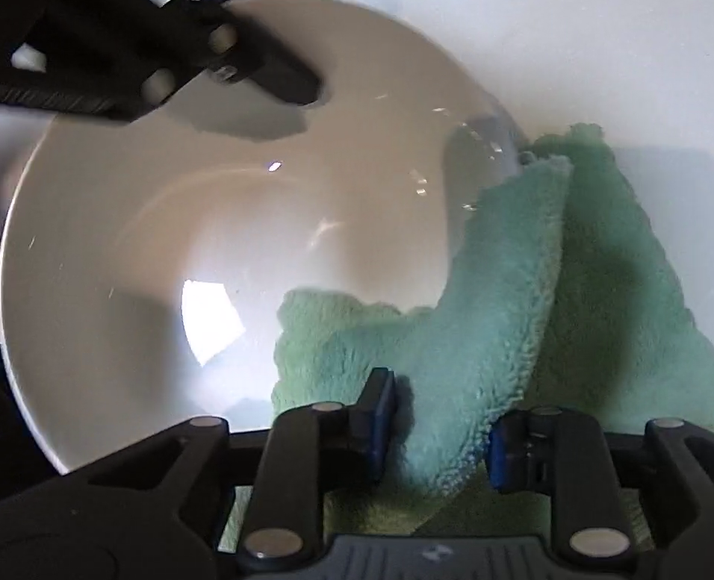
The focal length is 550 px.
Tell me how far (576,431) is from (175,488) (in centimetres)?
6.2

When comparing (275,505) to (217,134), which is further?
(217,134)

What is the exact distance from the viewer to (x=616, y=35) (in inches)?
8.92

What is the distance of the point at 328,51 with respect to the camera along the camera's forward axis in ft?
0.579

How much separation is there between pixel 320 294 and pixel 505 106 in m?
0.116

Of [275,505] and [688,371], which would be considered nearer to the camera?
[275,505]

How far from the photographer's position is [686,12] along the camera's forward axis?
0.222 meters

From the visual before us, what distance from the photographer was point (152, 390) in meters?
0.196

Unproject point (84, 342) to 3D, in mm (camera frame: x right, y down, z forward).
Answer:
(-99, 20, 183)

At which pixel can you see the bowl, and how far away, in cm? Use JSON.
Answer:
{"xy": [153, 245], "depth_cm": 19.9}

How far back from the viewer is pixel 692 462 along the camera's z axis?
6.7cm

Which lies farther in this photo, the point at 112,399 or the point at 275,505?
the point at 112,399

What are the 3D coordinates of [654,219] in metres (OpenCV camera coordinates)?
(0.124, -0.028, 0.207)

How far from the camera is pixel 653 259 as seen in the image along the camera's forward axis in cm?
20.0

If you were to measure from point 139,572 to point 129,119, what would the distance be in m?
0.137

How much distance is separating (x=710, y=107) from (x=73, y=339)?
287 mm

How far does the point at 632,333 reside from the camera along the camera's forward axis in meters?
0.192

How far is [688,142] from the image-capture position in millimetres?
211
